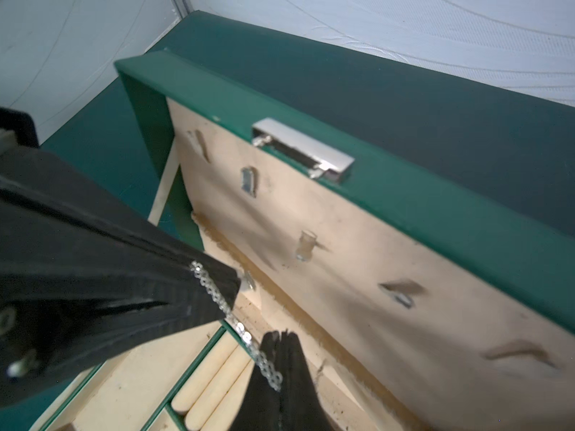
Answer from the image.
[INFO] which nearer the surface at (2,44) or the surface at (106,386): surface at (106,386)
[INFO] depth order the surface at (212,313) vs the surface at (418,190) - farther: surface at (212,313)
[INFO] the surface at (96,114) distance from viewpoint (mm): 443
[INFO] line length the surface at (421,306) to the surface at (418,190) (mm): 47
